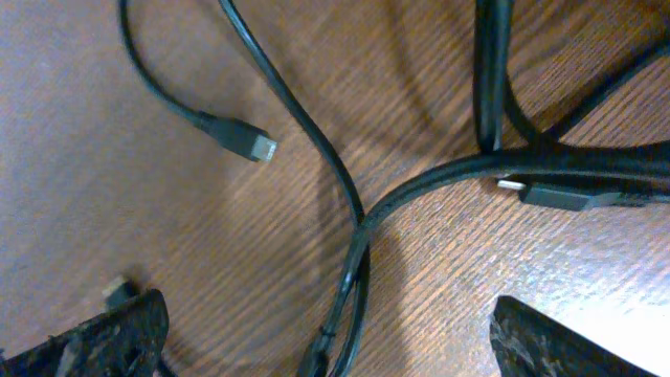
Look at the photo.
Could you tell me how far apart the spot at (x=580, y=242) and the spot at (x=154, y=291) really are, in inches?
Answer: The 3D distance between the spot at (x=580, y=242) and the spot at (x=154, y=291) comes to 5.9 inches.
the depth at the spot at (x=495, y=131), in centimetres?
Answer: In camera coordinates, the spot at (x=495, y=131) has a depth of 8.6 centimetres.
